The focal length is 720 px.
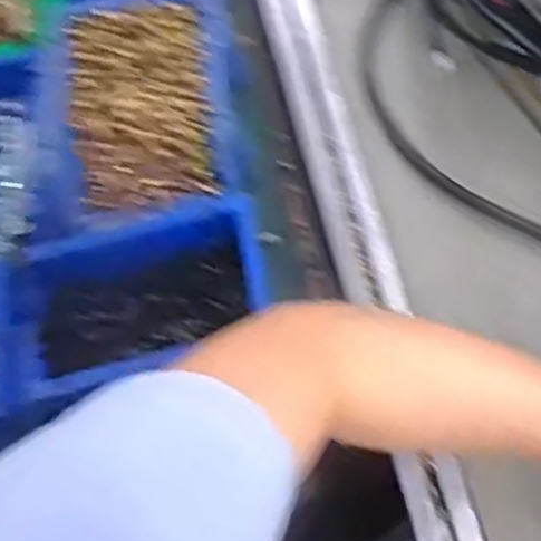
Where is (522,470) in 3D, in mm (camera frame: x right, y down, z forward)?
(167, 132, 467)

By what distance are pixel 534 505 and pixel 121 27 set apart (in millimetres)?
439

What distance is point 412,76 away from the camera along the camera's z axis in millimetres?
582

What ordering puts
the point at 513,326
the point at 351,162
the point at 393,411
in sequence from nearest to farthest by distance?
1. the point at 393,411
2. the point at 513,326
3. the point at 351,162

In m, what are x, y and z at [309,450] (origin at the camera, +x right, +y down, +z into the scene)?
(0.020, 0.080, 0.338)

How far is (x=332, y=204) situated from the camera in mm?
559

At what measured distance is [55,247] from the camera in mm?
491

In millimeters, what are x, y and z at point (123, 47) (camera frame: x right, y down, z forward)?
(-102, -162, 543)

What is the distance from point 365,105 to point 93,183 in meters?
0.219

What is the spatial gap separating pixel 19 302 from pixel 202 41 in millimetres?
211

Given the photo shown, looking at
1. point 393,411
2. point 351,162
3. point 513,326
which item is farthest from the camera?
point 351,162

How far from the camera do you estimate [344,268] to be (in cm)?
53.6

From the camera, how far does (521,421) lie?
1.101 ft

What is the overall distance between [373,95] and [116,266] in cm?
24.9

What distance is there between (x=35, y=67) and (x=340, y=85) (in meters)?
0.227

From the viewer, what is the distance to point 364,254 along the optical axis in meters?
0.536

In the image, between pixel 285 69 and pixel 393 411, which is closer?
pixel 393 411

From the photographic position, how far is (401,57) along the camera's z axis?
59.0 centimetres

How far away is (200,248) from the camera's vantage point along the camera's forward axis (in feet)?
1.599

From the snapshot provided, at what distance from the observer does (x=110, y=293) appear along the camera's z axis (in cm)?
49.5

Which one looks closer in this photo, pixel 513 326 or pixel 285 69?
pixel 513 326
